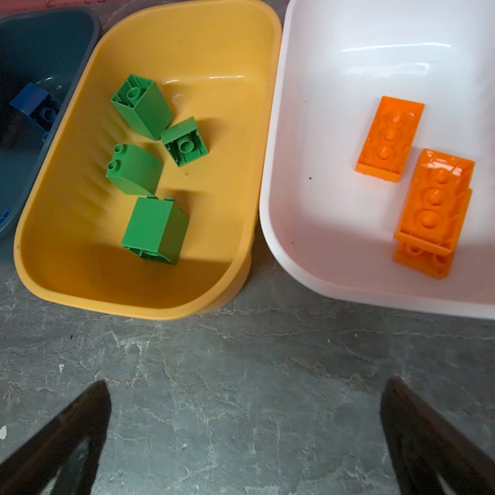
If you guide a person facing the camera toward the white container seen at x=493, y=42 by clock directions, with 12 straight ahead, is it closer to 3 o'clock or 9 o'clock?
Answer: 9 o'clock
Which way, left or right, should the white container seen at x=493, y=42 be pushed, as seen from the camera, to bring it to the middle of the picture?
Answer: Left
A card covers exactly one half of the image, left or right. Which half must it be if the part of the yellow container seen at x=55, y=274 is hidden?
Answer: Left
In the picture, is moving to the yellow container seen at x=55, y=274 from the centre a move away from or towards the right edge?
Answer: Away from
